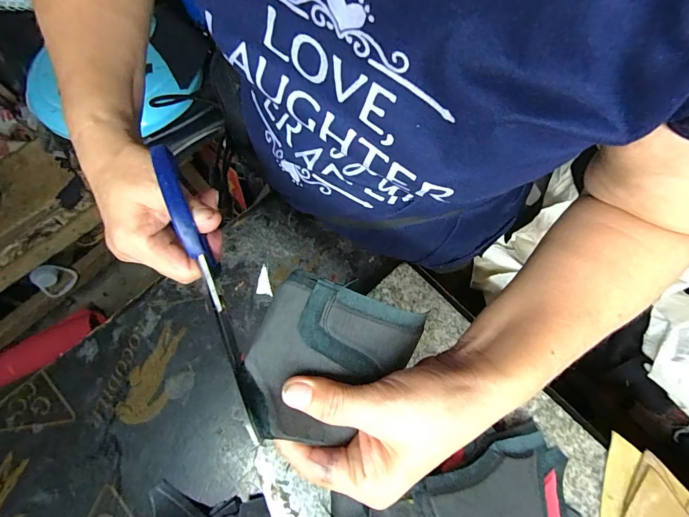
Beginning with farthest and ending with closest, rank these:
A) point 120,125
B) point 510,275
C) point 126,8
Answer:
point 510,275
point 126,8
point 120,125

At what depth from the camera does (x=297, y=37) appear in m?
0.20

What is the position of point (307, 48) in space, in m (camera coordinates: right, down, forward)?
(-0.021, -0.118, 0.199)

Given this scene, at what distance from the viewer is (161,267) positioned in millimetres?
238

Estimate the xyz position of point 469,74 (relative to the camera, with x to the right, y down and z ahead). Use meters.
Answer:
(0.058, -0.085, 0.164)

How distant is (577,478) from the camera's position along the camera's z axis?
32.7 cm

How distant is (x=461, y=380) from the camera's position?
7.79 inches

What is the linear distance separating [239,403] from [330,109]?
31.3 cm

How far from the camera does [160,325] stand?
410 mm

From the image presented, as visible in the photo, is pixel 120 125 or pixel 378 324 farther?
pixel 120 125

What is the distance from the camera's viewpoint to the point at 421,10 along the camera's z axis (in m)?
0.16

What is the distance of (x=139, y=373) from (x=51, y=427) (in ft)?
0.33

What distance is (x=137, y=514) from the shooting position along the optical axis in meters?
0.35

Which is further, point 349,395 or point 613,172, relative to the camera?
point 613,172

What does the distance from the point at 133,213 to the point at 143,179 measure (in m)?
0.02

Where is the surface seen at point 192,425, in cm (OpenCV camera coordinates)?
(-16.2, 17.8, 37.7)

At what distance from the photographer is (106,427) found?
1.241 feet

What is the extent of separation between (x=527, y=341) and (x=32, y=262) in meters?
1.03

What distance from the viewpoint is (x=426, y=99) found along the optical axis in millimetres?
182

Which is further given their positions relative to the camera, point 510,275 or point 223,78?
point 510,275

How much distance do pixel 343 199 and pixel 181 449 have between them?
309 mm

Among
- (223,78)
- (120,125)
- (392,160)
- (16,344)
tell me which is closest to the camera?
(392,160)

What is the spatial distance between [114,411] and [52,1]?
0.37 metres
